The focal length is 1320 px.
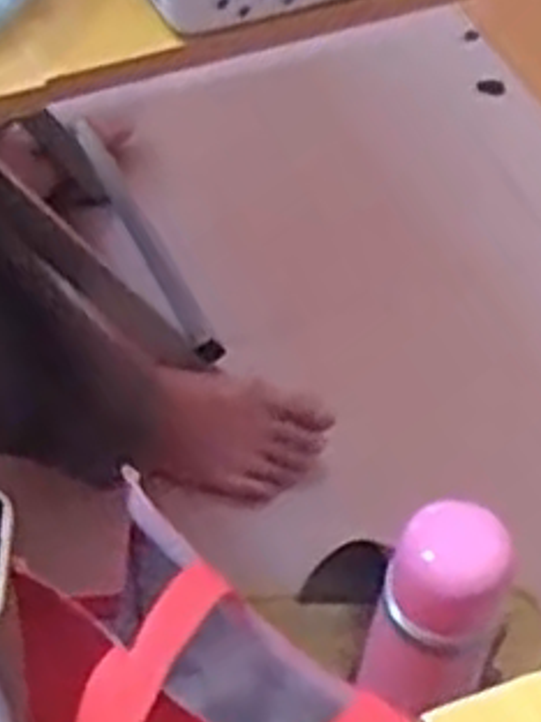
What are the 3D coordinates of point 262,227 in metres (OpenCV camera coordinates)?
(-0.008, -0.131, 1.293)

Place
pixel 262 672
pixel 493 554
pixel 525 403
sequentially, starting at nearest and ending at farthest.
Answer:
pixel 493 554 < pixel 262 672 < pixel 525 403

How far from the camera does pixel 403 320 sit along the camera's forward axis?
1253 millimetres

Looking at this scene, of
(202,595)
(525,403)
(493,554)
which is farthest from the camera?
(525,403)

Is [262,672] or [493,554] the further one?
[262,672]

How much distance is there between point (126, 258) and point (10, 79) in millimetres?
648

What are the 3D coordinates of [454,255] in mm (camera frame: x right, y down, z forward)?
(177, -102, 1277)

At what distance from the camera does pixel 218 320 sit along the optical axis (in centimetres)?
124.3

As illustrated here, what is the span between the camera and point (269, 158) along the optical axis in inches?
51.93

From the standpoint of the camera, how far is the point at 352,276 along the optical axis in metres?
1.284

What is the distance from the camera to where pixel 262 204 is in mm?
1304

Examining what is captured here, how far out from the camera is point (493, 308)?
1232 mm

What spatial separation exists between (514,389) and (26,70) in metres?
0.757

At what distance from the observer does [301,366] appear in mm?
1227

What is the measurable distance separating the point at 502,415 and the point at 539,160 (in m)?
0.251

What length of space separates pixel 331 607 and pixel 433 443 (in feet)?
1.045

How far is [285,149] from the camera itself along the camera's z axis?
4.339 ft

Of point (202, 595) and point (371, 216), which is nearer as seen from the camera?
point (202, 595)

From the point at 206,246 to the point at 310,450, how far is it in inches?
12.73

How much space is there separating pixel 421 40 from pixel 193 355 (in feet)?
1.694

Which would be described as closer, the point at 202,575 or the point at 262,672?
the point at 202,575

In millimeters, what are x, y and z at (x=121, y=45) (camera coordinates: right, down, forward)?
(-66, -141, 583)

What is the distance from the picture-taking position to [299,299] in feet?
4.161
